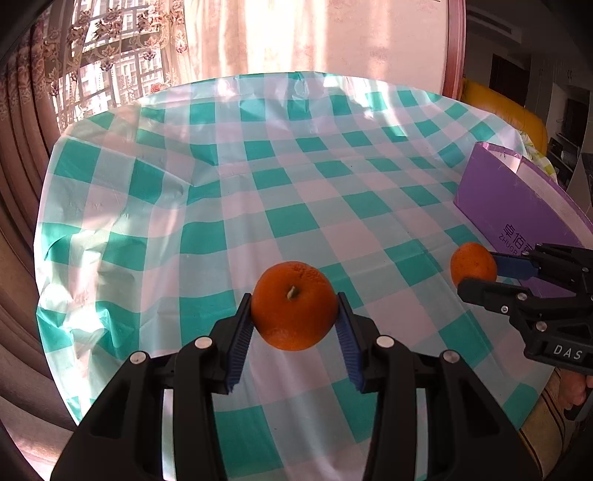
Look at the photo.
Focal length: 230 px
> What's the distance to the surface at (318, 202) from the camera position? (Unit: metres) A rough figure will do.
Close to 0.31 m.
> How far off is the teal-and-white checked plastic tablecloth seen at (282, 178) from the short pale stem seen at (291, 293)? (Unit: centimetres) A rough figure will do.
My estimate is 30 cm.
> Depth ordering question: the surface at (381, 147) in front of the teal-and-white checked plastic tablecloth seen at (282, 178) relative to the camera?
no
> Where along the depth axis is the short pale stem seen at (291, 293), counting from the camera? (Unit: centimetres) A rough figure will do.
Around 10 cm.
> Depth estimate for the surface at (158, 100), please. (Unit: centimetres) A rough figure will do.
Approximately 36 cm.
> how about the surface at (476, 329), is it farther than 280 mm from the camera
no
